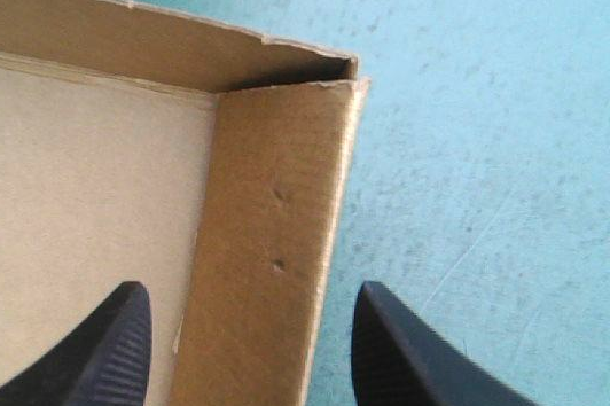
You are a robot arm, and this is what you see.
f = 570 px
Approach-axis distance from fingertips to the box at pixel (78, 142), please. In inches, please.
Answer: Estimated 6.1 in.
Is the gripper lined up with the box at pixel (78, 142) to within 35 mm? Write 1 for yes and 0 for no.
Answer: 0
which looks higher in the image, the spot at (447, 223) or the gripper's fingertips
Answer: In the image, the spot at (447, 223) appears higher than the gripper's fingertips.
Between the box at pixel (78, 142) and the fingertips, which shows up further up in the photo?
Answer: In the photo, the box at pixel (78, 142) appears further up.
